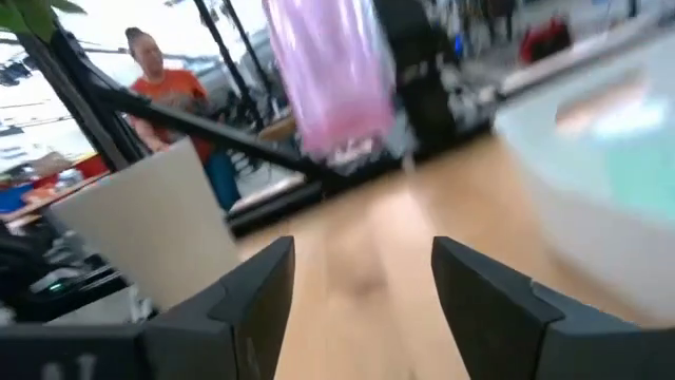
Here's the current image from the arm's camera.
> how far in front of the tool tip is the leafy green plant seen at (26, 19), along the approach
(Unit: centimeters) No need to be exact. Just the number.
22
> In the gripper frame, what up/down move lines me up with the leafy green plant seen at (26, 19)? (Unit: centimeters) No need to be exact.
up 9
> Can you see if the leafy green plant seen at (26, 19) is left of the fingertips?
yes
